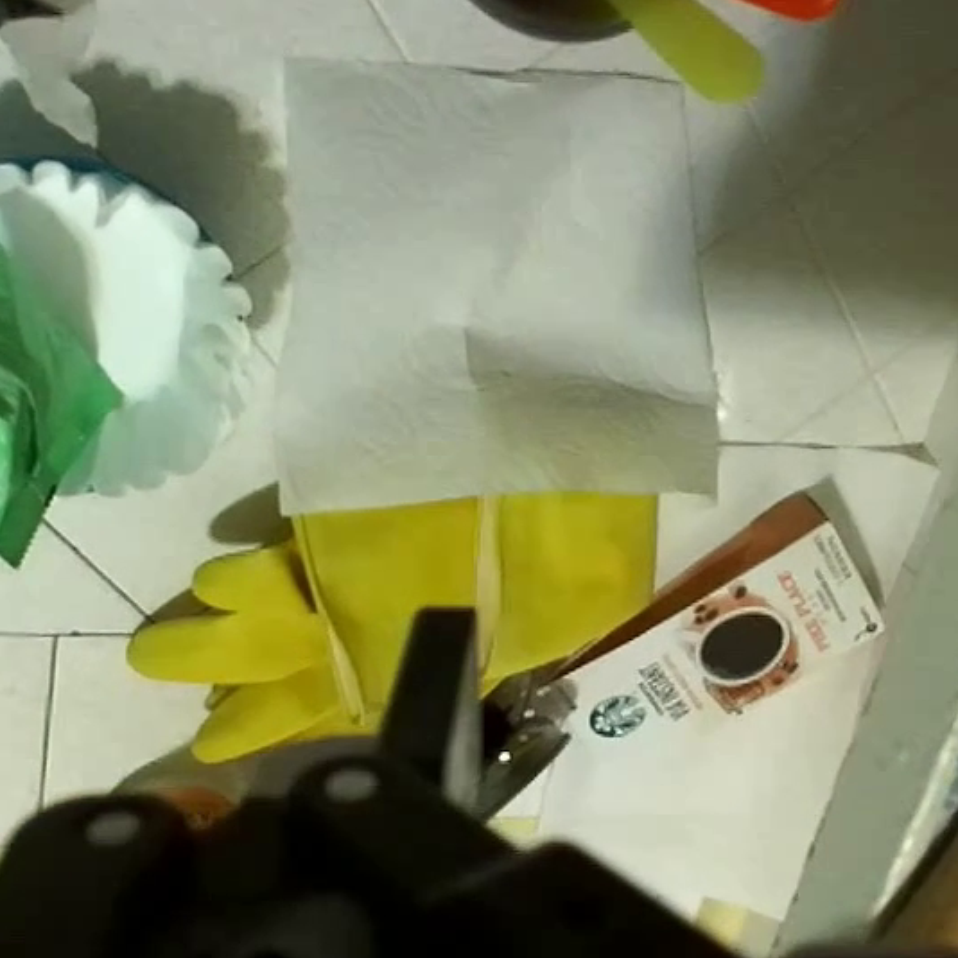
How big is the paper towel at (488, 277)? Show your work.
Physical size ~ 15.9 cm
Edge pixels: (478, 75), (500, 493)
Size in the image = sqrt((500 - 478)**2 + (493 - 75)**2) = 419 px
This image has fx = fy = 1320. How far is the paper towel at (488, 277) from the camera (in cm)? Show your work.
Depth = focal length * physical size / size in the image = 1320 * 15.9 / 419 = 50.1 cm
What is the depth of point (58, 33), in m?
0.278
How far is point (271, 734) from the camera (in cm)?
55.0
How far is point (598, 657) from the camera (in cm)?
62.8
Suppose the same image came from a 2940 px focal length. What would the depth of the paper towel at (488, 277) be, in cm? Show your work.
Depth = focal length * physical size / size in the image = 2940 * 15.9 / 419 = 111.6 cm
